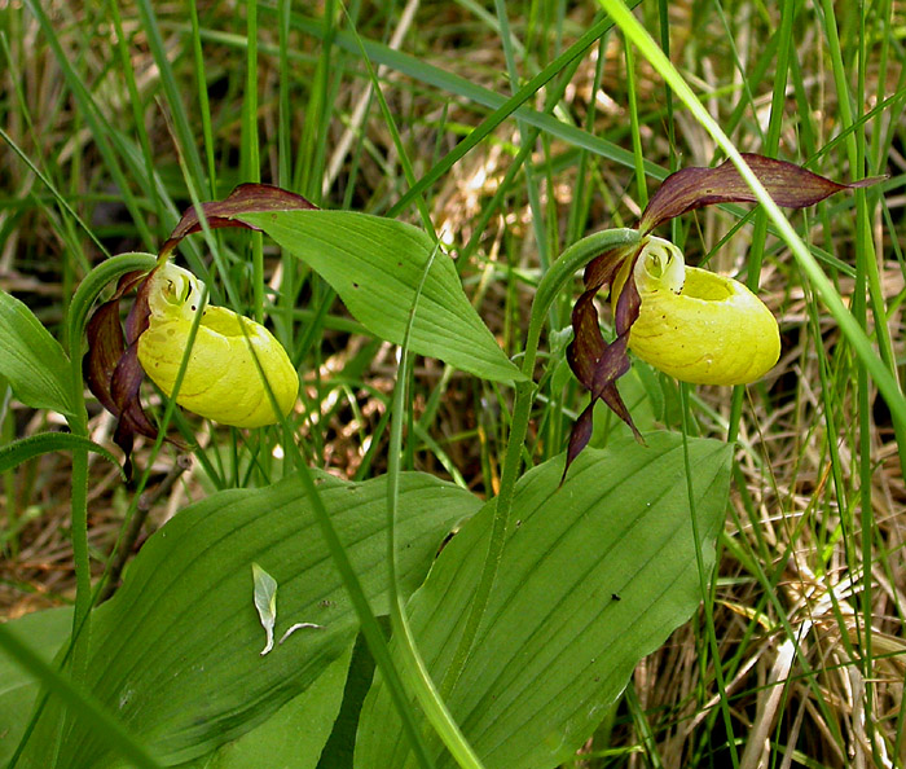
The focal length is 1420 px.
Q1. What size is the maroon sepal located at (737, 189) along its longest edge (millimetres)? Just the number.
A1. 47

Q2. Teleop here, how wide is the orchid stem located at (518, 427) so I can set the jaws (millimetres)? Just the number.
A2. 3

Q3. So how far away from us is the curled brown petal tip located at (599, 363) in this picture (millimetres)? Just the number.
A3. 294

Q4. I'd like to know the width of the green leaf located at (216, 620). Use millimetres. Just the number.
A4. 49

